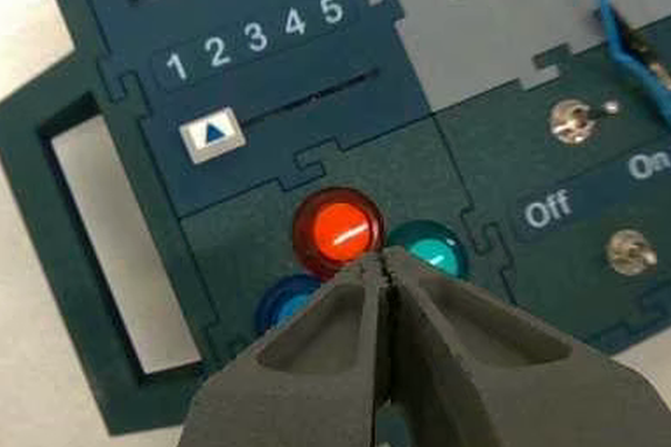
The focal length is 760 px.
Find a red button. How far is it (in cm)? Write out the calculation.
Position in the image: (337, 218)
Opposite edges: (294, 250), (373, 205)
Apparent span = √((373 − 294)² + (250 − 205)²) = 91 px
Actual span ≈ 3.2 cm
Distance = focal length × actual span / apparent span = 760 × 3.2 / 91 = 26.7 cm
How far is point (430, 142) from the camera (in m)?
0.282
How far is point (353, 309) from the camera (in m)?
0.107
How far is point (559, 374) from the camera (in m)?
0.083
